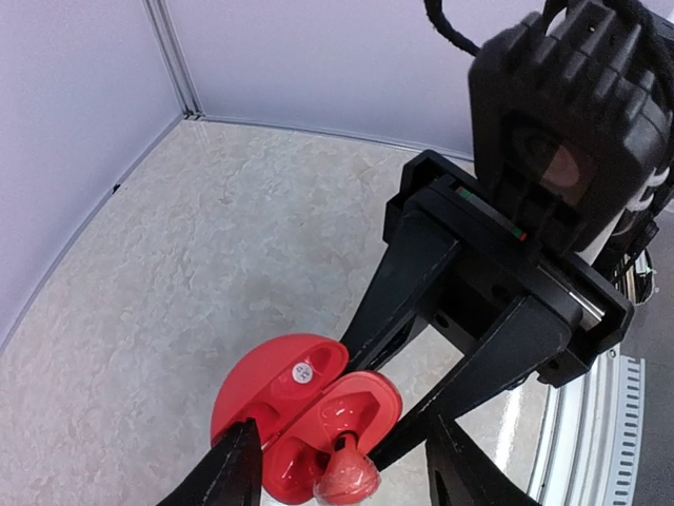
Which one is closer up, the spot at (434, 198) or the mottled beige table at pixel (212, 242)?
The spot at (434, 198)
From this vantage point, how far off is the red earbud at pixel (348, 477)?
7.9 centimeters
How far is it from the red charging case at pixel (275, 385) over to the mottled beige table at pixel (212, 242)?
42.2 centimeters
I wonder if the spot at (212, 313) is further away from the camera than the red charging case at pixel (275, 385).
Yes
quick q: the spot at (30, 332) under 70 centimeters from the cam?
Yes
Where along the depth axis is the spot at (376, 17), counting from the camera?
47.3 centimeters
